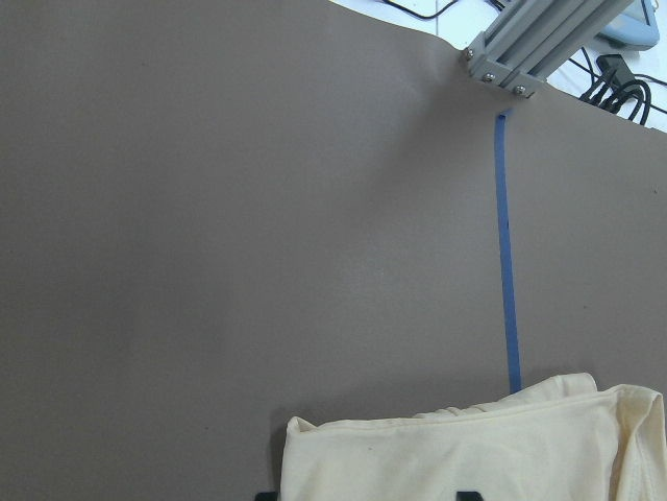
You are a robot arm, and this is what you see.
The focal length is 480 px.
How far is the spot at pixel x=286, y=100 from where the picture was taken (centimetres)? Format: JSON
Answer:
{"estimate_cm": 34.3}
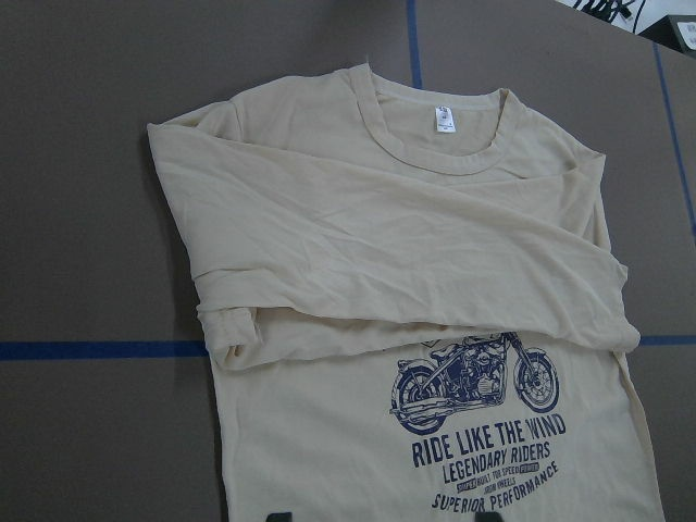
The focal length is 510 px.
How far is the spot at pixel x=402, y=226 from where the picture was taken (centimetres)? Format: JSON
Answer:
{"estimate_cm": 41.5}
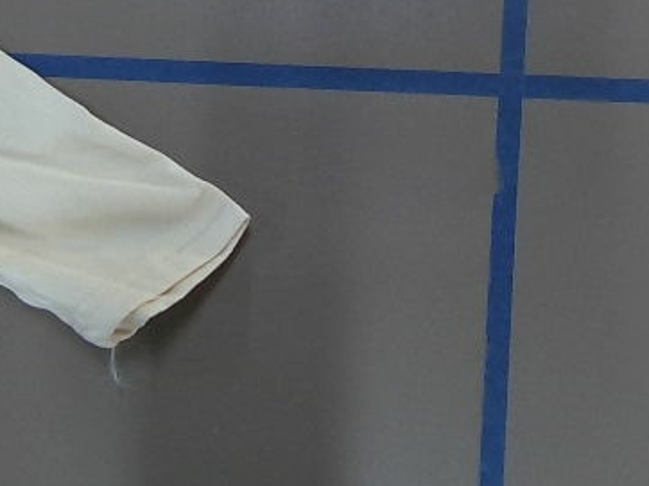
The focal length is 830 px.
How far is the spot at pixel x=639, y=345 from where the picture was taken (centimetres)? Format: JSON
Answer:
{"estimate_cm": 34.1}
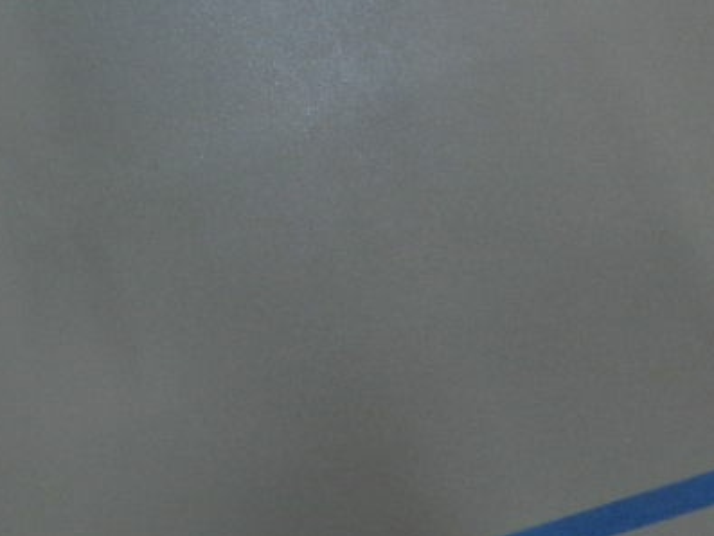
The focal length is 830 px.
How far is the spot at pixel x=630, y=141 from where the picture was taken (centimetres)? Format: JSON
Answer:
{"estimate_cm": 29.6}
